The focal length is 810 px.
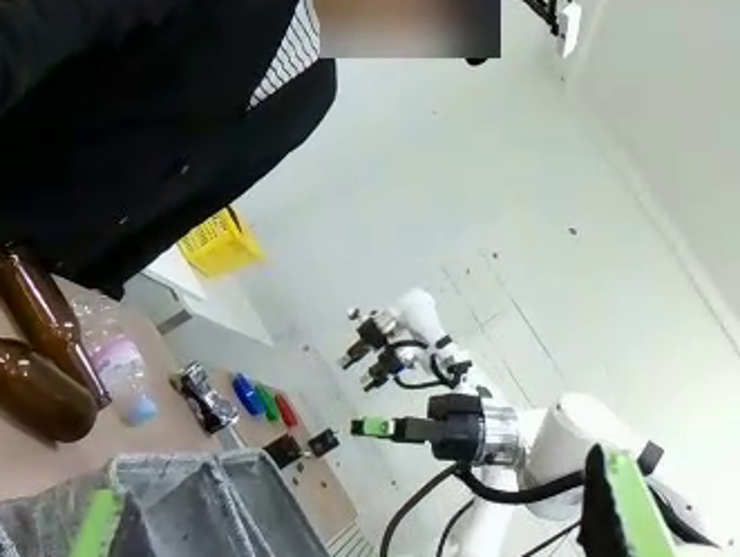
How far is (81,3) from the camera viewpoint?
0.71 metres

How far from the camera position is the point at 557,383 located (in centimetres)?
364.1

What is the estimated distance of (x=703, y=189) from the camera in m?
3.11

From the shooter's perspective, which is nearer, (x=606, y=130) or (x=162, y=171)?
(x=162, y=171)

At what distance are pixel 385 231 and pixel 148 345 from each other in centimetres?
269.0

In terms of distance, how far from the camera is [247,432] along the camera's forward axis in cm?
210.2

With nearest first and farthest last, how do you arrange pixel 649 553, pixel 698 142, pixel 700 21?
pixel 649 553 → pixel 700 21 → pixel 698 142

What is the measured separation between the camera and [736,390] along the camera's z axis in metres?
3.52

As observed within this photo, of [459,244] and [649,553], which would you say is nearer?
[649,553]

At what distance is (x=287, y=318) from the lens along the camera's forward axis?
148.50 inches

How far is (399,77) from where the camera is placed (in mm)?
3643

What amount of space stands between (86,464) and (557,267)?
3.21 metres

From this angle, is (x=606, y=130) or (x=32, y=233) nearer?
(x=32, y=233)

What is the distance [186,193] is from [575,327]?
2.91 meters

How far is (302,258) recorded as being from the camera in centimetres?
381.0

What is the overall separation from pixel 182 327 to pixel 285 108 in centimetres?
227.4

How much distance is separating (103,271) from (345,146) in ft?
8.94

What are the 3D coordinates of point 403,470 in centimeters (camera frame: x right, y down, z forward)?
(15.0, 83.2, 344.6)

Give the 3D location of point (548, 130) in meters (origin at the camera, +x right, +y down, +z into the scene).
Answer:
(0.866, -0.708, 3.807)

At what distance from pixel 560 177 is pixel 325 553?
2989 mm

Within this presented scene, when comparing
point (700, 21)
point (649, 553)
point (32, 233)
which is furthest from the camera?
point (700, 21)

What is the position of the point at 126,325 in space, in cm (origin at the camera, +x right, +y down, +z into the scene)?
(-34.5, 6.7, 111.4)

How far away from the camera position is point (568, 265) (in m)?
3.71
